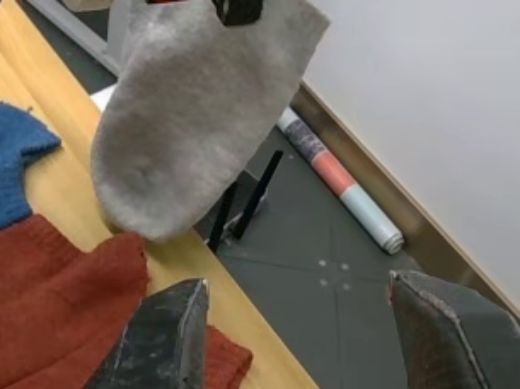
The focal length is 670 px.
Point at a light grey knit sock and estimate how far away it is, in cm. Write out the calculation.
Position in the image: (203, 91)
Edges: (127, 60), (270, 128)
Span in pixels = sqrt((270 - 127)^2 + (128 - 60)^2) = 158 px
Actual span ≈ 7.9 cm
Depth = focal length * actual span / span in pixels = 670 * 7.9 / 158 = 33.5 cm
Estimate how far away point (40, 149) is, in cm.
40.3
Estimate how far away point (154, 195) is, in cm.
36.3
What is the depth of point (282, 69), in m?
0.32
